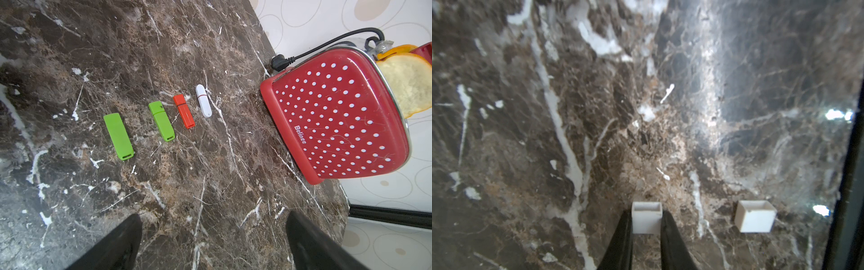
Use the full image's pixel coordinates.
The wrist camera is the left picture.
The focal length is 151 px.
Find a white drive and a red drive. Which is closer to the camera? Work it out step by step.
White drive: pixel (204, 100), depth ≈ 27.8 cm
Red drive: pixel (184, 115), depth ≈ 25.1 cm
Comparison: 25.1 < 27.8
Closer: red drive
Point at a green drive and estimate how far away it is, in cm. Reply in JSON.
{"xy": [119, 136], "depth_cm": 19.4}
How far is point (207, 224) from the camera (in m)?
0.237
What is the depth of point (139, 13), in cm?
25.8
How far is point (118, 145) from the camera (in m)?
0.191
